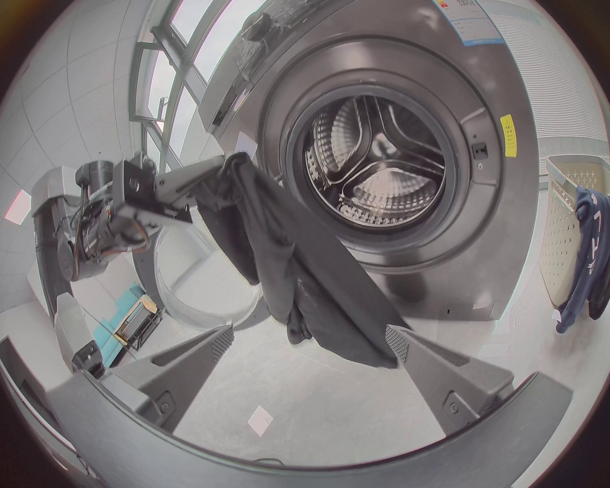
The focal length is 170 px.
Q: In terms of depth, which comes first from the camera: point (390,371) or point (257,123)?
1. point (390,371)
2. point (257,123)
A: 2
Q: Quick one: depth of point (314,209)?
1. 1066 millimeters
2. 239 millimeters
3. 393 millimeters
4. 647 millimeters
A: 3
Q: Guess how far point (403,381) is from the lens.
1. 319 millimeters
2. 188 millimeters
A: 1
Q: Estimate, in the real 3D scene, the distance from point (314,209) to point (183,131).
1. 2298 millimeters
2. 10139 millimeters
3. 21299 millimeters
4. 4827 millimeters
A: 1
